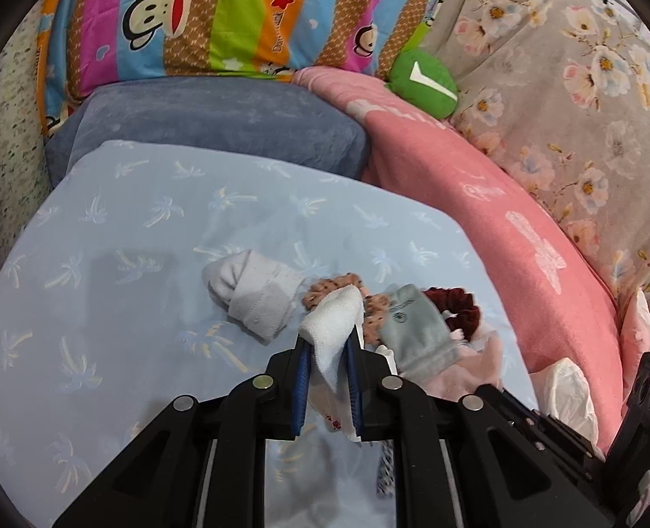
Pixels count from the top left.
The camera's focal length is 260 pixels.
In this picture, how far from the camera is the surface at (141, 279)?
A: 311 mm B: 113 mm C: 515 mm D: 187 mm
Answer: D
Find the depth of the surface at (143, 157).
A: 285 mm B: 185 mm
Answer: A
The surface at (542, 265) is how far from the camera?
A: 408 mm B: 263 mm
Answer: A
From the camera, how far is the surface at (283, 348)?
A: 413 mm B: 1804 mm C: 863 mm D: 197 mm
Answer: D
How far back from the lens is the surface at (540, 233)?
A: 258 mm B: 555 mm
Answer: B
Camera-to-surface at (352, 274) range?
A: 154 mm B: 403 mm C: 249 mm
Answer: C
